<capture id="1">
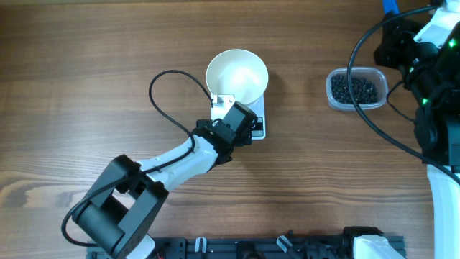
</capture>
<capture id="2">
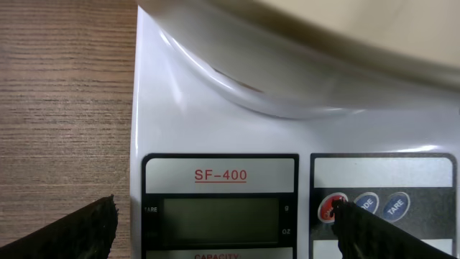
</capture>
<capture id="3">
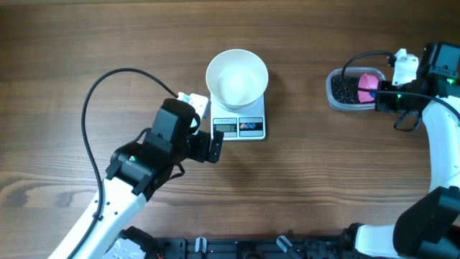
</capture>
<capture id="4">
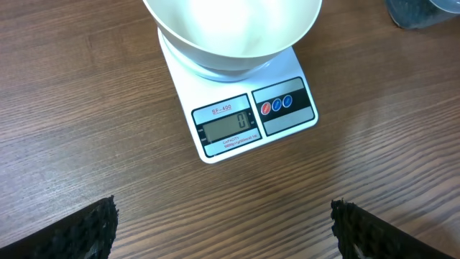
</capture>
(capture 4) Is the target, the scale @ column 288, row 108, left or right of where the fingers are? right
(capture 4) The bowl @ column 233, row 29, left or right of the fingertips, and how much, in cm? right 0.4 centimetres
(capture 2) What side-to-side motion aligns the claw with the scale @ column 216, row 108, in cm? left 0.5 centimetres
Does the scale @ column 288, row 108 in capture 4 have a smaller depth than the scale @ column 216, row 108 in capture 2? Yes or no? no
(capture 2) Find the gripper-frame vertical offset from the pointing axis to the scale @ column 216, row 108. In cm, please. up 3.6 centimetres
